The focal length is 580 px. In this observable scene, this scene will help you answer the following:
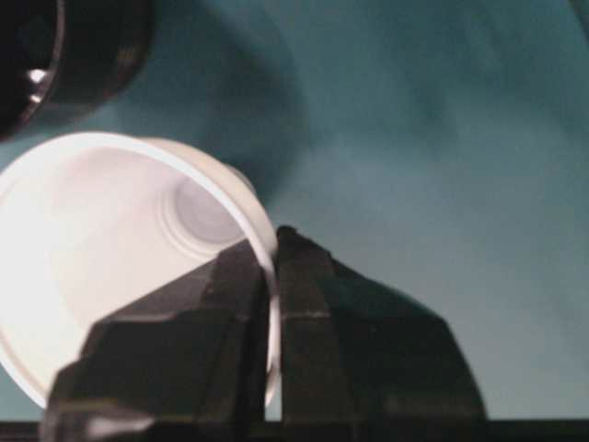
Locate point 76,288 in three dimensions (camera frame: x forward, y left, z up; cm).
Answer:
(14.5, 5.8, -1.0)

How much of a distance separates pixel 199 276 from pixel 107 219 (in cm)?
7.1

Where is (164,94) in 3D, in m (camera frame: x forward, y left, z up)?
(0.192, 0.048, 0.051)

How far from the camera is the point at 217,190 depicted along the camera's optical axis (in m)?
0.106

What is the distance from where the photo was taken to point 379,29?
180 millimetres

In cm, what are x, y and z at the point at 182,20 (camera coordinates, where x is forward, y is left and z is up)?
(18.4, 4.0, 7.3)

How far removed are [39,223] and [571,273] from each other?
16.8cm

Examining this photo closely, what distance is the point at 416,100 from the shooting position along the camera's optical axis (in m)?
0.185

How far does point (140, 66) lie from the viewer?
18.8 centimetres

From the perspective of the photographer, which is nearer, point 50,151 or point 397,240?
point 50,151

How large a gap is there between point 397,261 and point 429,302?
0.065ft

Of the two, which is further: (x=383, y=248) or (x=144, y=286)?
(x=383, y=248)

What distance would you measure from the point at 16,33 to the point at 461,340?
18.3cm

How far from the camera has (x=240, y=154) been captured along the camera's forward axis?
196mm

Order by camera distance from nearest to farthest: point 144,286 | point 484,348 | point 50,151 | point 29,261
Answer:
point 50,151, point 29,261, point 144,286, point 484,348

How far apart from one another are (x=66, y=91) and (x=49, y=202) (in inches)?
1.20

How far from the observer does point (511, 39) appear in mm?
177

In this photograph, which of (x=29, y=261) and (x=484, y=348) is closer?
(x=29, y=261)

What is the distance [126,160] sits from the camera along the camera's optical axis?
0.136m

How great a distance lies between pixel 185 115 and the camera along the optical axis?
0.636 feet

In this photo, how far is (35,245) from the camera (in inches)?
5.33

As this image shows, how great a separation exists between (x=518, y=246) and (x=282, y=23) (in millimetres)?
108

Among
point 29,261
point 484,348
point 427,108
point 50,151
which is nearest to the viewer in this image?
point 50,151
